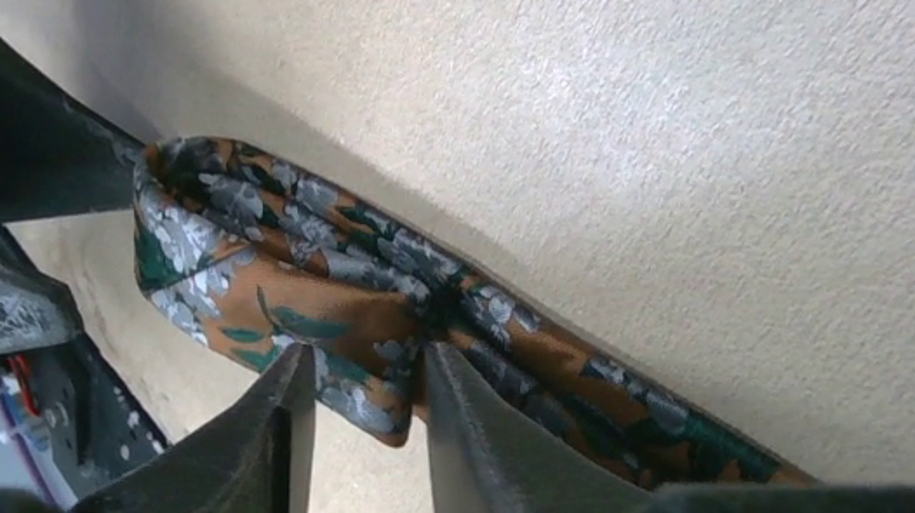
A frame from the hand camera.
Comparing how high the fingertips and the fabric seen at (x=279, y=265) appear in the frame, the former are lower.
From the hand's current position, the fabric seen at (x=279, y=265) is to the left.
